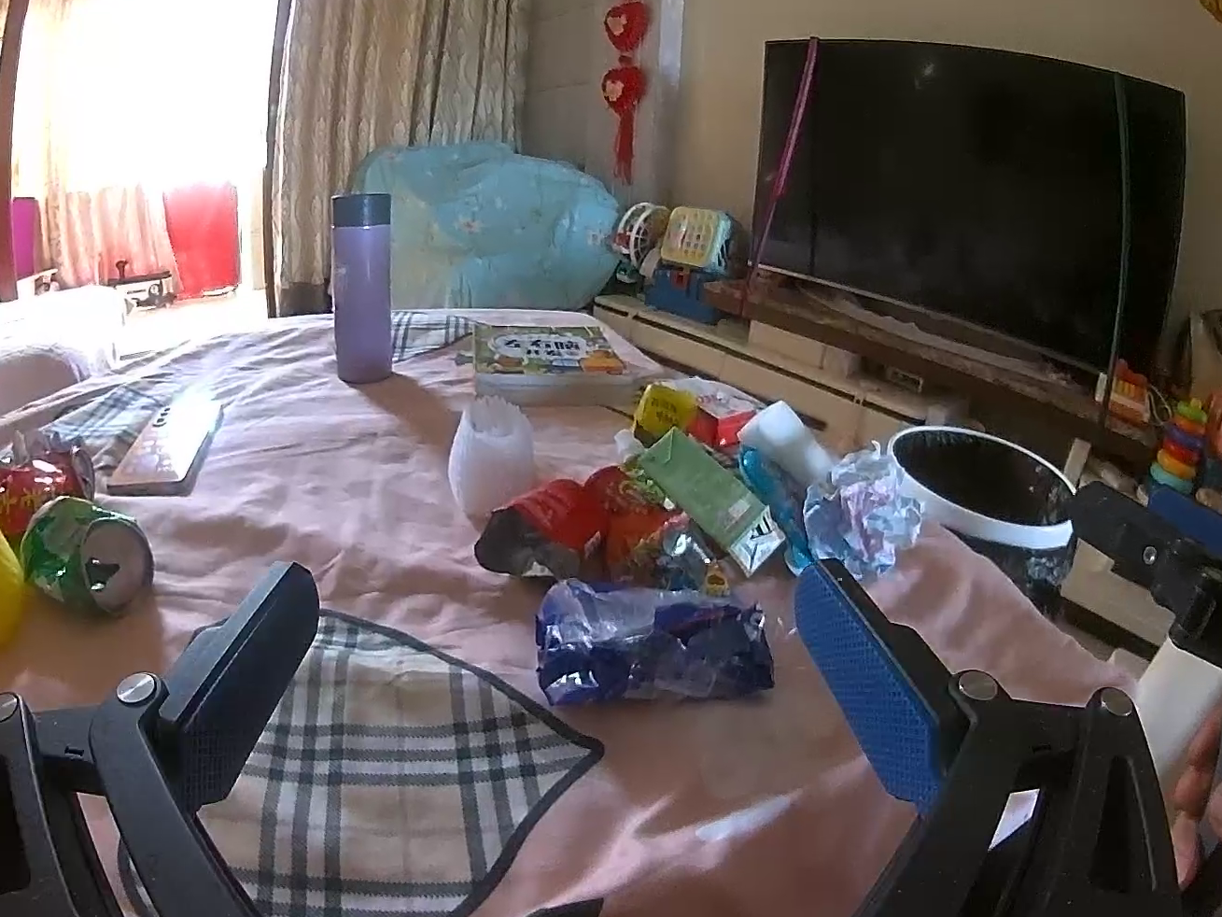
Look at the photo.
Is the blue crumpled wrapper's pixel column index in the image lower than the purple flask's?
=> no
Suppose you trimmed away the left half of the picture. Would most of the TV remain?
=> yes
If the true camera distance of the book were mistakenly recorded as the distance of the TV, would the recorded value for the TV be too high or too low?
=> too low
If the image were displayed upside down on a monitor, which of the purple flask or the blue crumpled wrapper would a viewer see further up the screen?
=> the blue crumpled wrapper
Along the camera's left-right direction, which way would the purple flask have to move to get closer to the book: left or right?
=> right
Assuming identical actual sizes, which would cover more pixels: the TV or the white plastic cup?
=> the white plastic cup
